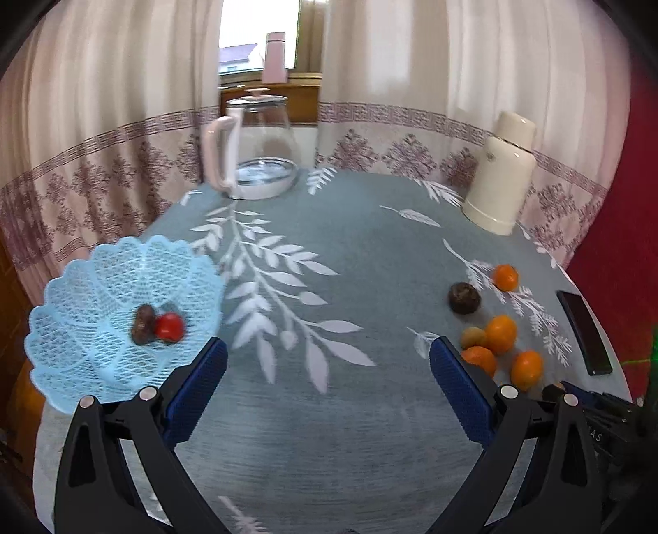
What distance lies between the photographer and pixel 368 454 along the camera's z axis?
0.145 meters

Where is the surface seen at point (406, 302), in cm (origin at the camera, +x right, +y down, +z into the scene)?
(8.8, 3.6, 27.0)

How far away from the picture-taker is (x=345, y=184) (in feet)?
1.669

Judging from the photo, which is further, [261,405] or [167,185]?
[167,185]

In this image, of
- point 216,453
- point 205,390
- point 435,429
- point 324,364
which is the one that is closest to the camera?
point 205,390

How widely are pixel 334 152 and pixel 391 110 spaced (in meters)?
0.188

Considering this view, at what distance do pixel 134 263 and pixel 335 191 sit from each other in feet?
1.234

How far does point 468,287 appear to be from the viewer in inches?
10.14

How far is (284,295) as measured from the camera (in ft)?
0.875

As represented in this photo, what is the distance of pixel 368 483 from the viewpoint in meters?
0.126

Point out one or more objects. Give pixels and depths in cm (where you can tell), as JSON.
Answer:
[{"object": "red tomato", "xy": [170, 327], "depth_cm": 19.1}, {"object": "dark fruit", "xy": [143, 325], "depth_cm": 17.4}, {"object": "light-blue lattice basket", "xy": [82, 312]}]

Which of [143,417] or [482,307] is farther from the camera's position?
[482,307]

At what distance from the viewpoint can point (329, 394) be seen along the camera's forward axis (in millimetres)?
185

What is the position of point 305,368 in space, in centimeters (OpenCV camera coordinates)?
(-1.7, 8.4, 20.2)

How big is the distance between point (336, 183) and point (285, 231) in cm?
20.9

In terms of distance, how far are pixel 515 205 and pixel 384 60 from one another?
0.449m

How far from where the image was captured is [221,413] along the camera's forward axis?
16.0 cm

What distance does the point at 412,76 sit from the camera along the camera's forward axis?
458 millimetres
